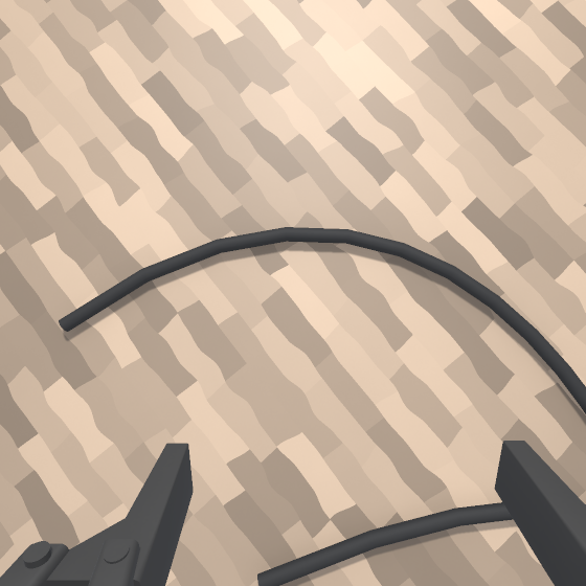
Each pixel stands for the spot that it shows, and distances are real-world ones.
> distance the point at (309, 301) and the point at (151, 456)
around 0.099 m
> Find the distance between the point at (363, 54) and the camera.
around 0.211 m
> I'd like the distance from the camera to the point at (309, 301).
around 0.193 m
